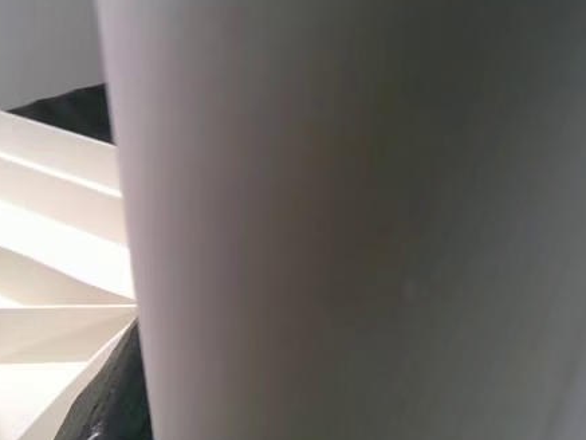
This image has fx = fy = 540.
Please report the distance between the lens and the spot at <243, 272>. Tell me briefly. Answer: 5.2 centimetres from the camera.
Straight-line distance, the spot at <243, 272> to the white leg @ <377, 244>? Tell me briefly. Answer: ~1.3 centimetres
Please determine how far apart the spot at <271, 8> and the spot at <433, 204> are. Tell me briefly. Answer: It comes to 2.1 centimetres.
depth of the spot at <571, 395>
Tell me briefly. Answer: The depth is 5.6 centimetres.
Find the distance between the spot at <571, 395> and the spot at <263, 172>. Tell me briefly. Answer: About 3.9 centimetres.
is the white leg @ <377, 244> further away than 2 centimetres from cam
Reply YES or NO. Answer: YES
